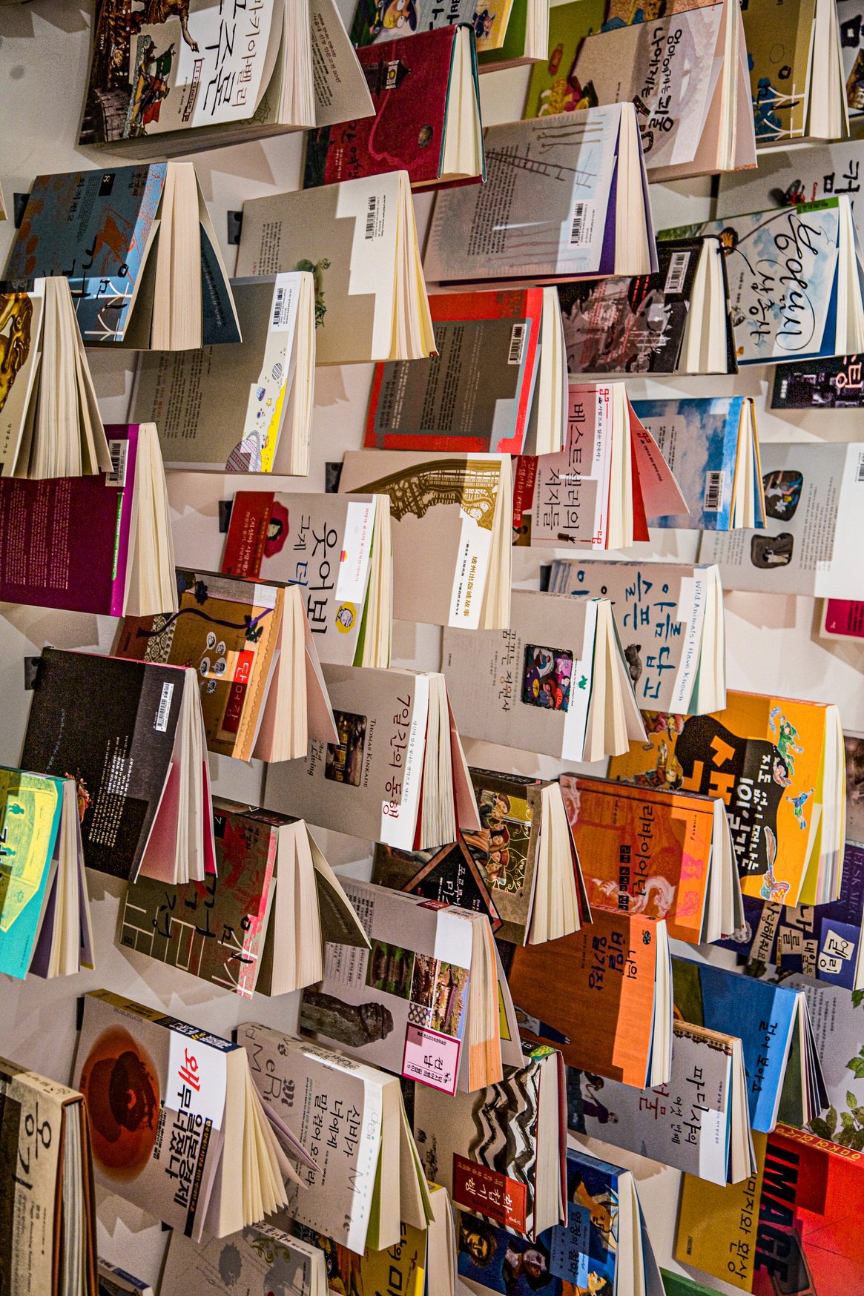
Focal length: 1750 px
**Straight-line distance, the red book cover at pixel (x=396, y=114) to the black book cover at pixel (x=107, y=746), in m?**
0.586 meters

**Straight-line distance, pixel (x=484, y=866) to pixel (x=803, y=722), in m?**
0.414 meters

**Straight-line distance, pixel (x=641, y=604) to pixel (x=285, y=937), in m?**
0.558 meters

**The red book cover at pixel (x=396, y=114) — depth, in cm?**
148.4 centimeters

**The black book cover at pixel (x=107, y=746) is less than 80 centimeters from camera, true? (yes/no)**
no

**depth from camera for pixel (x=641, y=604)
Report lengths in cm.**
178.0 centimeters

